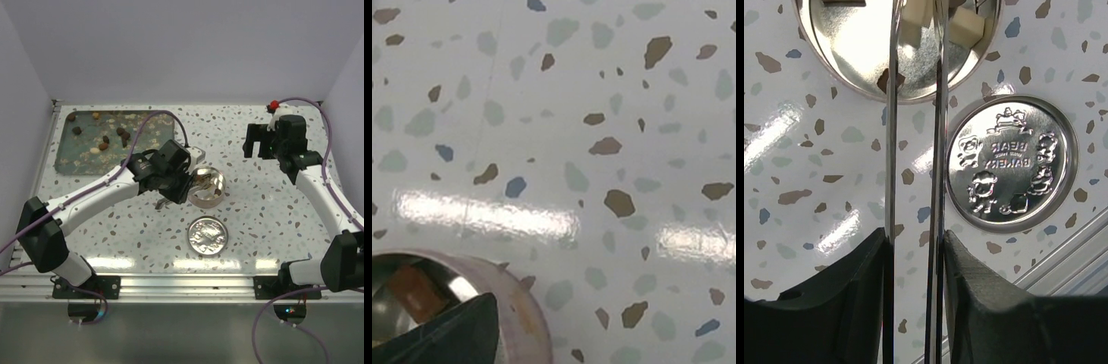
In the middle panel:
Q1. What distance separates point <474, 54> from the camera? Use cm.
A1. approximately 39.6cm

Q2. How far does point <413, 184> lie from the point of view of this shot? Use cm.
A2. approximately 39.1cm

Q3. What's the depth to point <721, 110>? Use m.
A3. approximately 0.333m

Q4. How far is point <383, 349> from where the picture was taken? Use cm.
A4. approximately 10.7cm

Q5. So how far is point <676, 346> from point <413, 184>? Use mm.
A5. approximately 207mm

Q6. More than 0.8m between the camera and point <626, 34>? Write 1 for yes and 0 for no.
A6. 0

